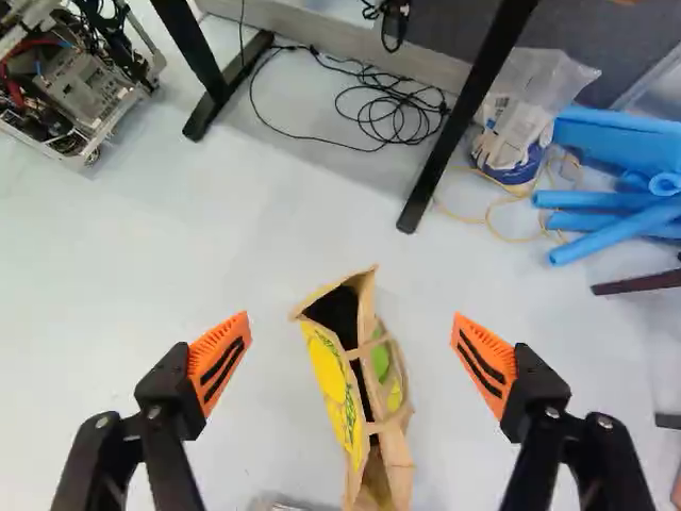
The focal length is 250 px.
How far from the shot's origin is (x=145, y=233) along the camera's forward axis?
84.5cm

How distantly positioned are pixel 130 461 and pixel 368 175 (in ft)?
2.949

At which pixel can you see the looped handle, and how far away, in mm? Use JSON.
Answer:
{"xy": [404, 375], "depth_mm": 631}

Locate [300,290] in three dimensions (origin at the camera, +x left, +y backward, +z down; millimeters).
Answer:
(160, -805, 77)

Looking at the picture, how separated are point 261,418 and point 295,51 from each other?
134.7cm

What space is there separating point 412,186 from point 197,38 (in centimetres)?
80.5

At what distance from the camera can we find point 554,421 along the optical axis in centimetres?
10.2

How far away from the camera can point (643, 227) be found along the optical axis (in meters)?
0.676

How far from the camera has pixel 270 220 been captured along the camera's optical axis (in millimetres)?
856

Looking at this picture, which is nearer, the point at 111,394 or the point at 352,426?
the point at 352,426

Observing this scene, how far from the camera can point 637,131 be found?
26.48 inches

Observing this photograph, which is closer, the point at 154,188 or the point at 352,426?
the point at 352,426

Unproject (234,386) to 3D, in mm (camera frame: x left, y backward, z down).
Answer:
(343, -745, 355)

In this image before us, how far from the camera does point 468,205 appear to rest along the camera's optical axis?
87.2 centimetres

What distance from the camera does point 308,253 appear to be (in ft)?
2.725

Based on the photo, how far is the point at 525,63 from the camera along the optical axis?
630mm

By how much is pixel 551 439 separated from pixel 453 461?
805 millimetres

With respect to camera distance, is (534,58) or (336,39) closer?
(534,58)
